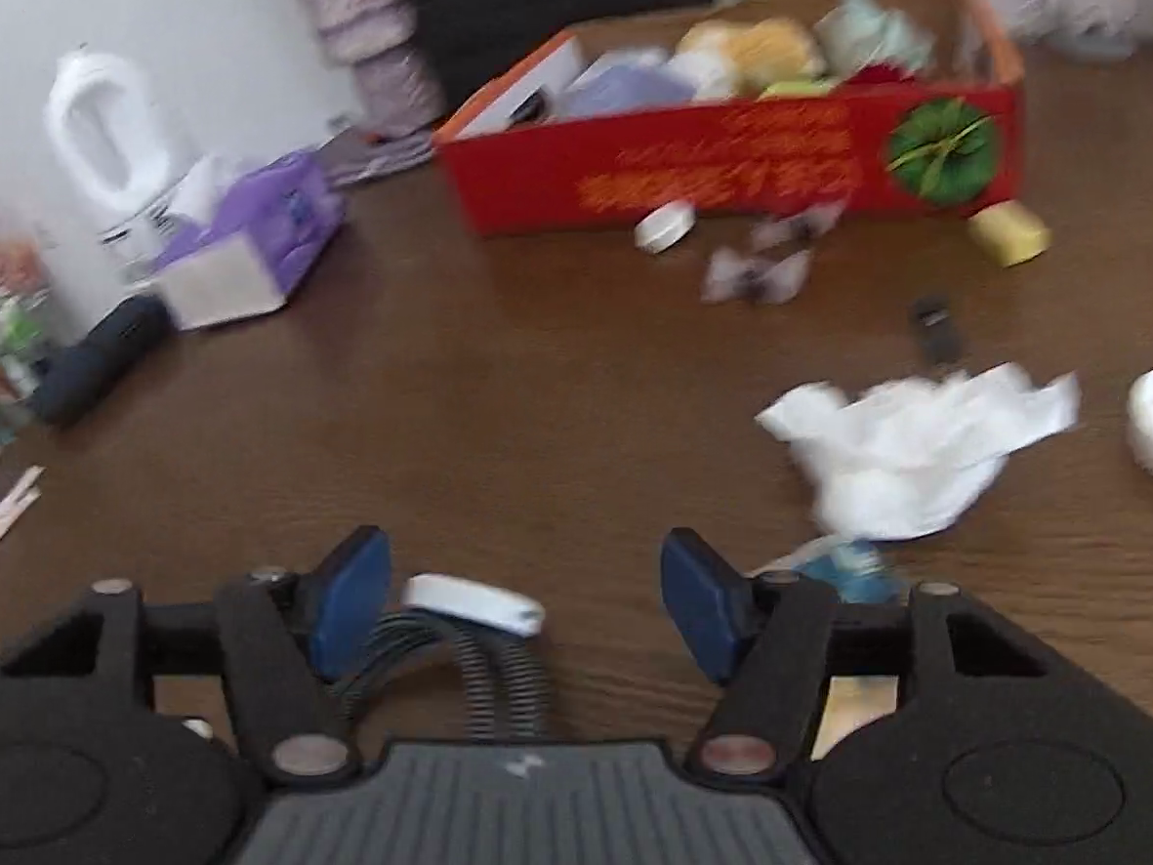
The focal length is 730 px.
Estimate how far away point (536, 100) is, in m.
0.51
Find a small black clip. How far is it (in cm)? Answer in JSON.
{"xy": [936, 331], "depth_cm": 25.8}
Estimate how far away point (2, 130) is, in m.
1.22
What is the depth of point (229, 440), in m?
0.38
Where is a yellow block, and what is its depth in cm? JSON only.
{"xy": [1009, 238], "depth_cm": 26.8}
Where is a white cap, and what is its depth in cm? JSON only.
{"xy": [665, 226], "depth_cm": 36.9}
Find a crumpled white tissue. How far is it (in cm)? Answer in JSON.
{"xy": [917, 438], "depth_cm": 19.0}
